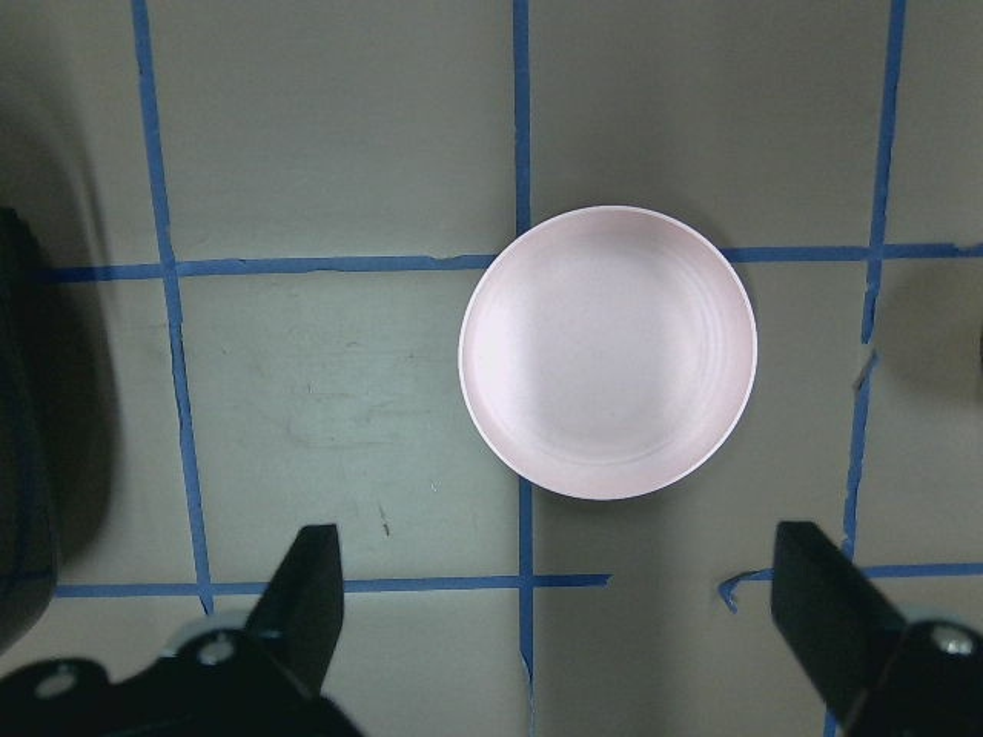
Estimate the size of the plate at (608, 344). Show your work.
True size ≈ 19.4 cm
Edges: (501, 458), (713, 246)
Size in pixels = √((713 - 501)² + (458 - 246)²) = 300 px
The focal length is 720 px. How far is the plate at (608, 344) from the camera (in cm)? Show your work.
Depth = focal length · true size / size in pixels = 720 · 19.4 / 300 = 46.6 cm
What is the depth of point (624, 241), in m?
0.470
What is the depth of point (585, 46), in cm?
45.3
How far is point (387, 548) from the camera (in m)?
0.523
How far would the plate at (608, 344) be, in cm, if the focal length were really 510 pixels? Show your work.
Depth = focal length · true size / size in pixels = 510 · 19.4 / 300 = 33.0 cm
